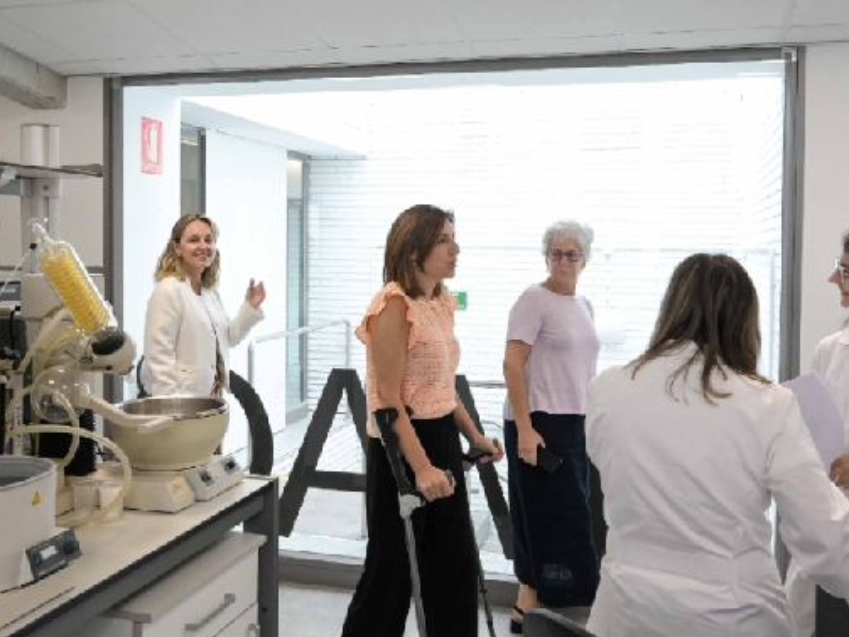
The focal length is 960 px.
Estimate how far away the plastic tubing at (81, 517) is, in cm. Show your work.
Edge pixels: (37, 424), (91, 522)
True size: about 25.1 cm
Size in pixels = sqrt((91 - 37)^2 + (522 - 424)^2) = 112 px
Depth = focal length * true size / size in pixels = 960 * 25.1 / 112 = 215.1 cm
